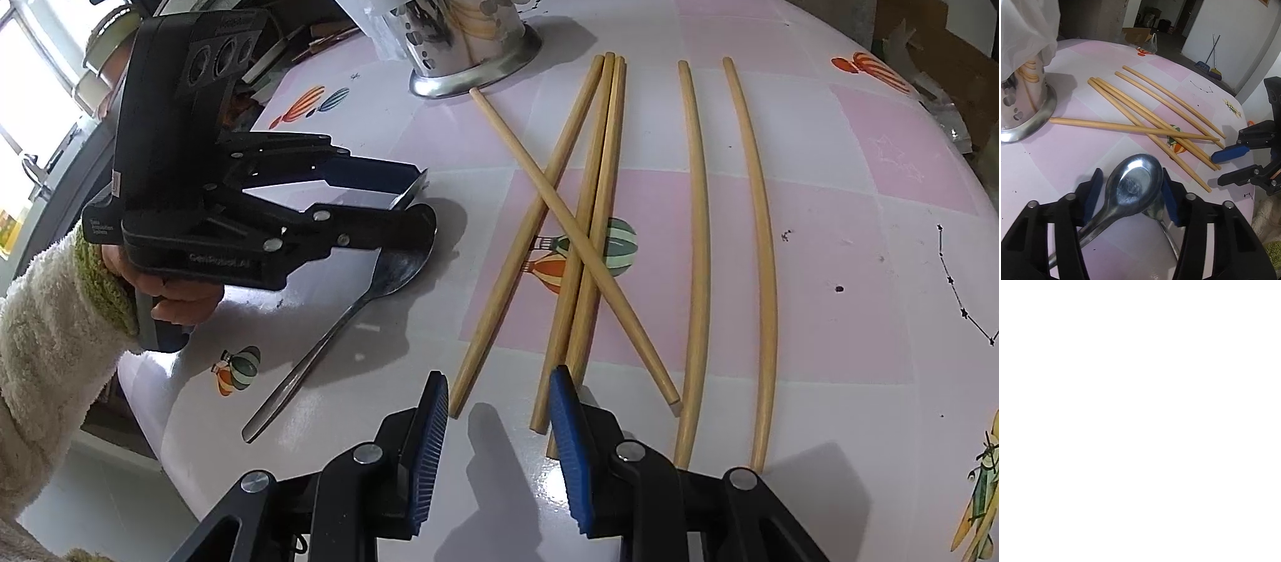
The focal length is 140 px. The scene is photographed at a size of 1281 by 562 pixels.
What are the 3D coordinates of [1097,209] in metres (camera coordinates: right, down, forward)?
(-0.039, 0.064, 0.107)

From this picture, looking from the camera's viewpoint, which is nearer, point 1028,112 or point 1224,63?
point 1028,112

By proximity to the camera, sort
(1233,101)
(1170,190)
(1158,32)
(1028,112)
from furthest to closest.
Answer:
(1158,32), (1233,101), (1028,112), (1170,190)

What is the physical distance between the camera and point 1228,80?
6.166 feet

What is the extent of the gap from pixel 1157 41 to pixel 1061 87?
287.5cm

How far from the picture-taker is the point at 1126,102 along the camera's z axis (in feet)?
0.606

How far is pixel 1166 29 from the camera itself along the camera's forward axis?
10.288 feet

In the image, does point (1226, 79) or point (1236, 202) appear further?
point (1226, 79)

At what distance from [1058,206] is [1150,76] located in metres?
0.261

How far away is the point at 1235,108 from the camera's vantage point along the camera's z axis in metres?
0.297

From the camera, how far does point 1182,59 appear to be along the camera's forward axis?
1.900 meters

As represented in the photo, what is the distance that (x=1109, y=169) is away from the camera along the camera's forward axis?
0.433 feet

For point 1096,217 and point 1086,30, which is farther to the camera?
point 1086,30

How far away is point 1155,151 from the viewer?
160mm

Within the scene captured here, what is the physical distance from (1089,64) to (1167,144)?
211 millimetres

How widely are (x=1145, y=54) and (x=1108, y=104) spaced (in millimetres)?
240

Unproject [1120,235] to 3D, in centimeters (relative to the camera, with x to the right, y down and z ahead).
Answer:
(-1.7, 8.7, 10.0)

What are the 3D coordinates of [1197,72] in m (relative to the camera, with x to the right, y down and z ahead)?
(0.892, -1.039, 1.772)

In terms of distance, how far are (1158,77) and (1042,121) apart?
8.95 inches

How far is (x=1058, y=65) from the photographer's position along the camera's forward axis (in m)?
0.201

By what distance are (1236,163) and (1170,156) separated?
141 mm

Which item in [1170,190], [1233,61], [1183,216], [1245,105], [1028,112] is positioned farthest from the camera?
[1233,61]

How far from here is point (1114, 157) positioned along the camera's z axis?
14.1 centimetres
